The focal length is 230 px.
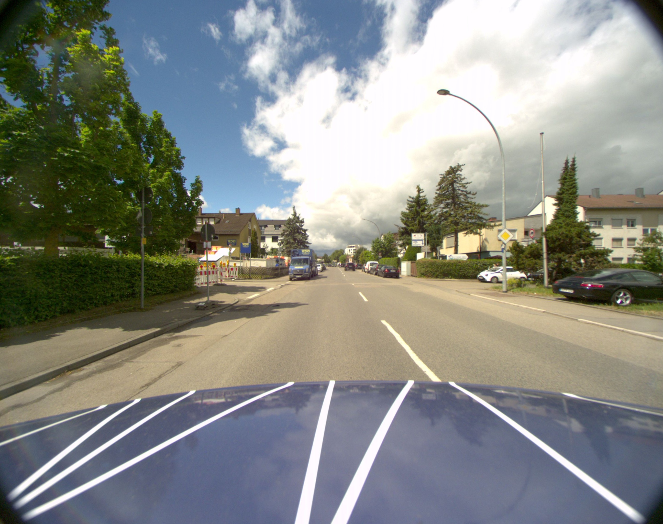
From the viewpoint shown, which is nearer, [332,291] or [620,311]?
[620,311]

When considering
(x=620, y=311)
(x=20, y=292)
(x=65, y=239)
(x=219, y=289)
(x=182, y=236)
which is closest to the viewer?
(x=20, y=292)

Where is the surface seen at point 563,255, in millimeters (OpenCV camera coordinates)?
(11032, -449, 11114)

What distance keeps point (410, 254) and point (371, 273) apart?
5.86 m

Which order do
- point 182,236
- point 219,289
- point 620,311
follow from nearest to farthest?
1. point 620,311
2. point 182,236
3. point 219,289

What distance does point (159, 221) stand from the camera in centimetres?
1085

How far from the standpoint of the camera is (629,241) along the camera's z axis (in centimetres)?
3185

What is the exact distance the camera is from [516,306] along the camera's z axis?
28.9 ft

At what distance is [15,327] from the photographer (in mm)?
5006

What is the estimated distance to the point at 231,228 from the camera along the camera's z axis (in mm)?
38418

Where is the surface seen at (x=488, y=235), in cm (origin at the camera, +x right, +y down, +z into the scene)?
(1851, -352, 2764)

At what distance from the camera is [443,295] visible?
38.8 feet

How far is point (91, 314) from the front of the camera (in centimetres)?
654

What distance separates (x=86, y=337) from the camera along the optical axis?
5.11 meters

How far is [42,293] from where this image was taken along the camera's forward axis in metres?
5.37

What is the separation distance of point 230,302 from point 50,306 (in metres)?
5.28

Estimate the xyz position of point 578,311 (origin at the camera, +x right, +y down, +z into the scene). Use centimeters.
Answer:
(819, 157, 776)

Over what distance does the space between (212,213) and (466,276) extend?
43.6m

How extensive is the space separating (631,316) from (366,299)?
8106mm

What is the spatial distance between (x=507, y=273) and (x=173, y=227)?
2415cm

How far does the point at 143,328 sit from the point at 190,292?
18.0 ft

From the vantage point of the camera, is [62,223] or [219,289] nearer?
[62,223]

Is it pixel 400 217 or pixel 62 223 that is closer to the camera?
pixel 62 223
